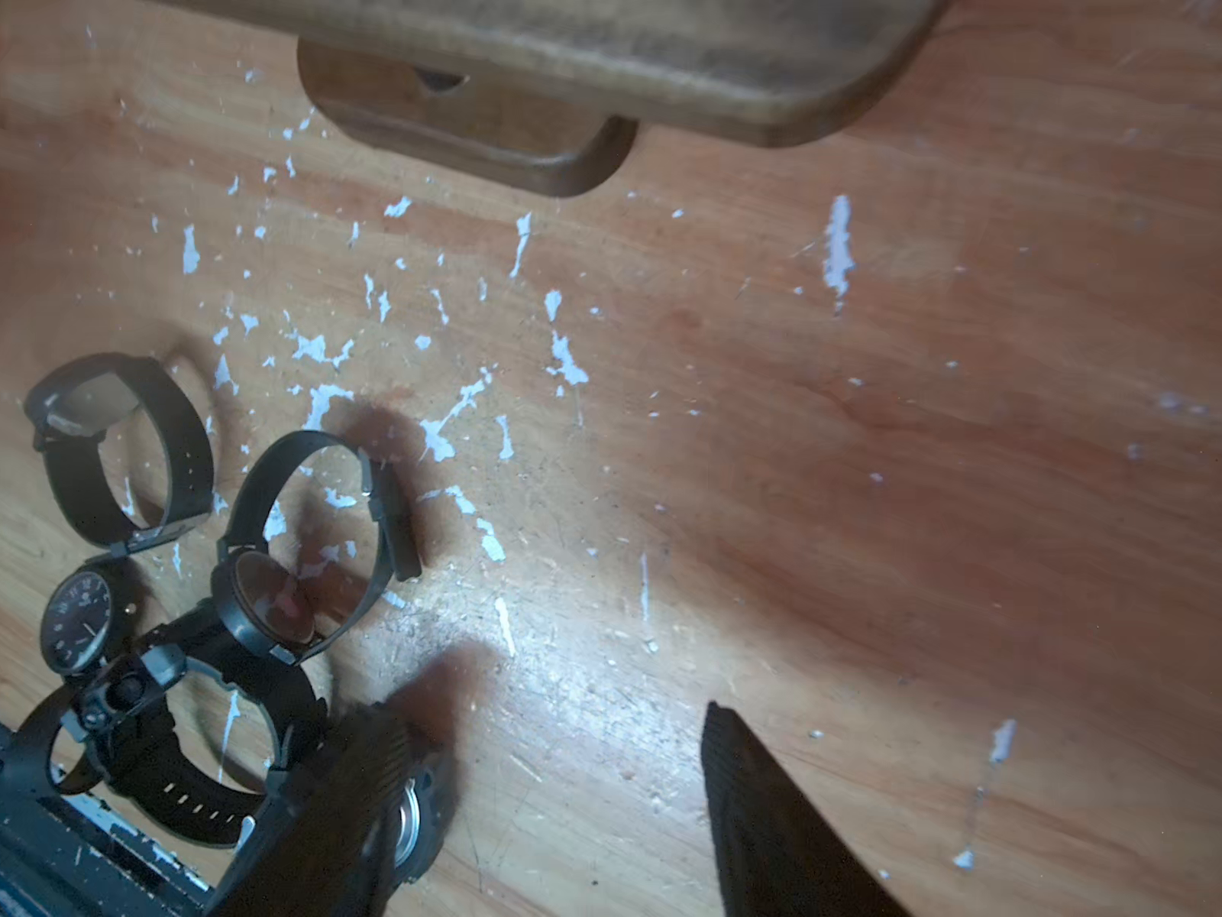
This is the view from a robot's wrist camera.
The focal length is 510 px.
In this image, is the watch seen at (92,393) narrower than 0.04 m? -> no
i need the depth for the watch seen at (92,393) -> about 0.199 m
